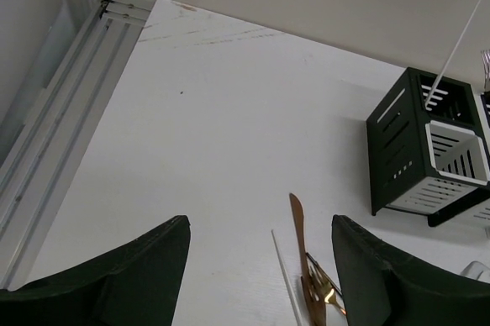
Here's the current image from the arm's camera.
### Quick check: fingertips to the caddies located at <455, 156>, along the approach axis, how far?
A: 24.9 cm
B: 5.6 cm
C: 52.6 cm
D: 11.8 cm
A

### Left or right of the gripper: the caddies located at <455, 156>?
A: right
B: left
A

### how far the white chopstick located at <289, 291> from gripper fingers
A: 59.6 cm
B: 7.1 cm
C: 14.4 cm
D: 29.3 cm
D

